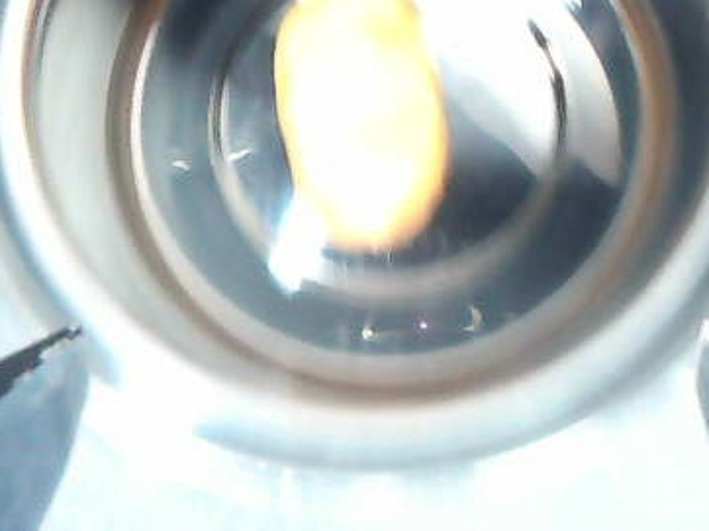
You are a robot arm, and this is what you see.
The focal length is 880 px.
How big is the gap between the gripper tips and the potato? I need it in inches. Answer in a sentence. Measured at the fingertips, my distance to the potato is 5.3 inches.
